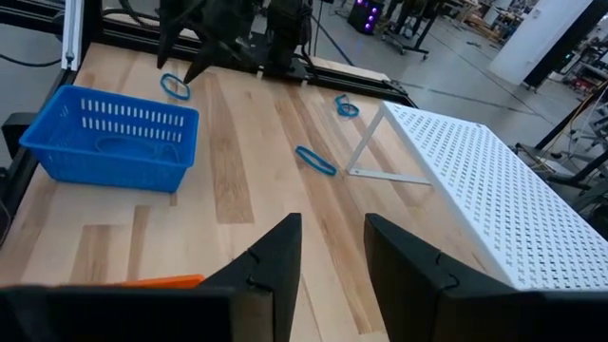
To push the blue basket near 106,138 off the farther of the photo's left and right edges, which side of it do I poke, right or left? Answer: Left
If this photo were placed immediately to the right of another photo, would the blue basket near 106,138 be closer to the join than to this photo's outer edge? Answer: Yes
